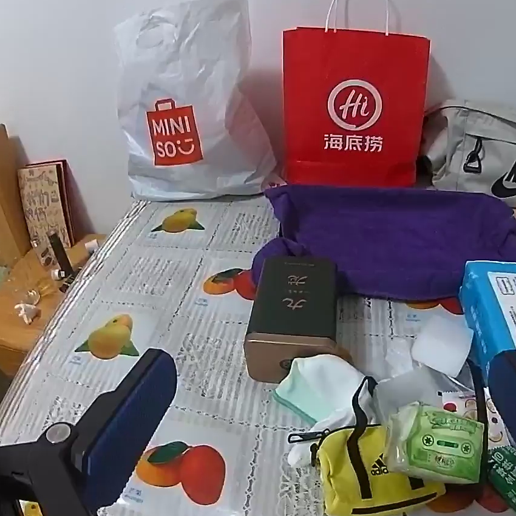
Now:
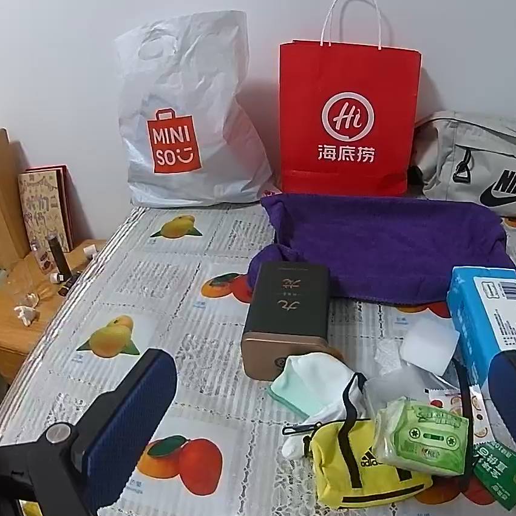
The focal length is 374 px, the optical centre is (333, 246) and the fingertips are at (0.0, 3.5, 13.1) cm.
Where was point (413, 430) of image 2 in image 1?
[427, 437]
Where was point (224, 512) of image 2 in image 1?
out of view
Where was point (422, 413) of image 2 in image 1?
[436, 419]
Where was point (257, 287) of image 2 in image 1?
[261, 284]
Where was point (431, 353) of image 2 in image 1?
[444, 353]
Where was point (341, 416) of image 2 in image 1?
[350, 422]
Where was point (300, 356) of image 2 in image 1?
[307, 359]
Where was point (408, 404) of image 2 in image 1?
[421, 410]
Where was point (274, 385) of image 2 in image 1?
[279, 388]
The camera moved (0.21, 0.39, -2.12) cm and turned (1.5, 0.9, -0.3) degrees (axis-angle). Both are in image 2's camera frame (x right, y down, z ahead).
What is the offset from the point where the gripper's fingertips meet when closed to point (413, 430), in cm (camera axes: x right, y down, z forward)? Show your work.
Match in image 1: (427, 437)
Lens distortion: too large to triangulate
Depth ≈ 26.8 cm
Right of the camera ≈ 6.5 cm
Down from the camera ≈ 14.7 cm
From the fingertips = (right, down, depth) - fingertips = (6.5, 14.7, 26.8) - (0.0, 3.5, 13.1) = (6.5, 11.2, 13.7) cm
Between the fingers? no
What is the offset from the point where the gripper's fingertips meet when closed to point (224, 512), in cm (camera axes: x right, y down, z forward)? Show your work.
Match in image 1: out of view, so can't triangulate
Depth ≈ 23.6 cm
Right of the camera ≈ -8.7 cm
Down from the camera ≈ 21.5 cm
From the fingertips = (right, down, depth) - fingertips = (-8.7, 21.5, 23.6) - (0.0, 3.5, 13.1) = (-8.7, 18.0, 10.5) cm
Between the fingers? no
